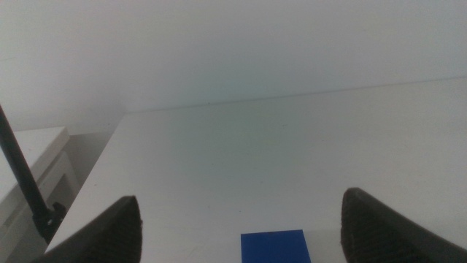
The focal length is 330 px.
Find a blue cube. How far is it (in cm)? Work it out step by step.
Position in the image: (275, 245)
Edge pixels: (241, 246), (306, 246)
Apparent size = 306 - 241 = 65 px
True size ≈ 5.1 cm
Depth = focal length × true size / apparent size = 330 × 5.1 / 65 = 25.9 cm
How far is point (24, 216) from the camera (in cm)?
47.8
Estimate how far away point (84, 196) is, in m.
0.429
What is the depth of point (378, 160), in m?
0.425
